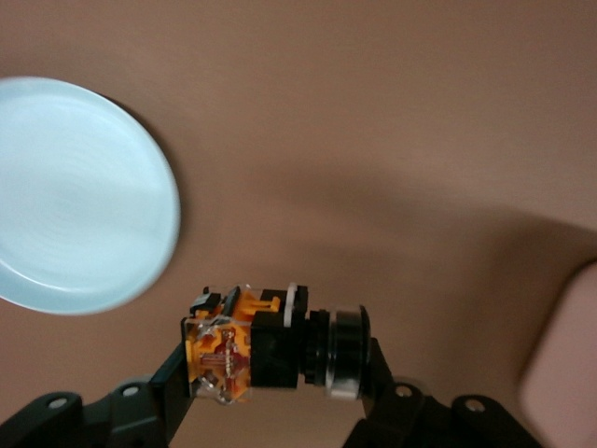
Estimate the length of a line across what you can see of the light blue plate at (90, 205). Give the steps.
True size ≈ 17.9 cm
Edge pixels: (90, 91), (90, 312)
Apparent size = 312 - 91 = 221 px
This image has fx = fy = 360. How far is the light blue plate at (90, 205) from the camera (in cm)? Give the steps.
Depth = focal length * true size / apparent size = 360 * 17.9 / 221 = 29.2 cm
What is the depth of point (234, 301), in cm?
14.0
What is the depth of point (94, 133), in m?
0.279
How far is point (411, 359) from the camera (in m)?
0.366
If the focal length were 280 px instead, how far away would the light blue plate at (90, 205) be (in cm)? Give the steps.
Depth = focal length * true size / apparent size = 280 * 17.9 / 221 = 22.7 cm
